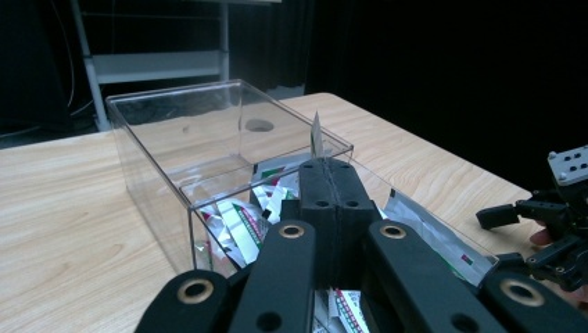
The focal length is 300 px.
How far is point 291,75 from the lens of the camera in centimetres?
244.7

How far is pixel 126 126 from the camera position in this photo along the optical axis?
0.822 feet

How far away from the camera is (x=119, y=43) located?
5.066ft

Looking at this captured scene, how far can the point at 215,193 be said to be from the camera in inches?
7.82

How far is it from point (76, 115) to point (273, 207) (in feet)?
6.085

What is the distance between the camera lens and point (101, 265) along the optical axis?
26.3cm

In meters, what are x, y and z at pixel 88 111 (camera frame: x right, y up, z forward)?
(-1.124, 0.301, 1.629)

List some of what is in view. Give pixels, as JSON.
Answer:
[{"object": "thin packet", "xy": [316, 135]}]

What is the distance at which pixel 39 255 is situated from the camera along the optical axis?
0.263 m

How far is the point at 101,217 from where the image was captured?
1.015 feet

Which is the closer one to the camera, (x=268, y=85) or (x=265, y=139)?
(x=265, y=139)

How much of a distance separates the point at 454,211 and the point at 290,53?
217.9 centimetres

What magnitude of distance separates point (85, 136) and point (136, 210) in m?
0.187

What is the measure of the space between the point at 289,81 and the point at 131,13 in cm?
124.3

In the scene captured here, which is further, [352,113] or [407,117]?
[407,117]

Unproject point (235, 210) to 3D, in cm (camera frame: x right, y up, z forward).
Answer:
(-4.2, -3.1, 21.5)

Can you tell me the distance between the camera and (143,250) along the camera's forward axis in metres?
0.282

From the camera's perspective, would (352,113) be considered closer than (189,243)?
No
